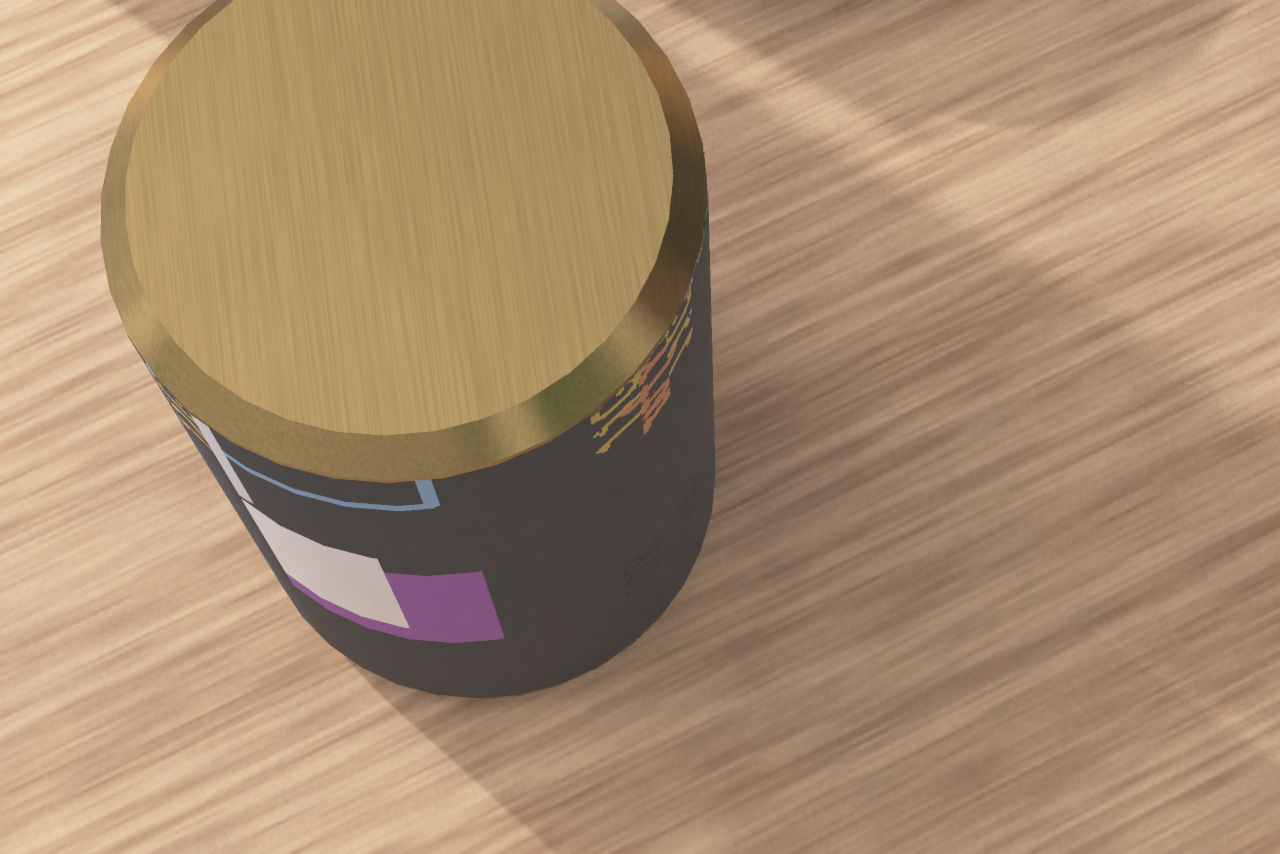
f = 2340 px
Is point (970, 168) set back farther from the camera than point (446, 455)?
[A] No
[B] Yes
B

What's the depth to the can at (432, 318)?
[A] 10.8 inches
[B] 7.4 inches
A

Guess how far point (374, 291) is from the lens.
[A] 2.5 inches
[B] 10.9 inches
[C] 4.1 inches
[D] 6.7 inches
B

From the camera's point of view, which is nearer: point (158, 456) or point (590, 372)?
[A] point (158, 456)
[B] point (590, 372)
B

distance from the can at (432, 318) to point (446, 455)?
0.7 inches

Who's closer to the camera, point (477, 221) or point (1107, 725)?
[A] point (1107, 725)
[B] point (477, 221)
B

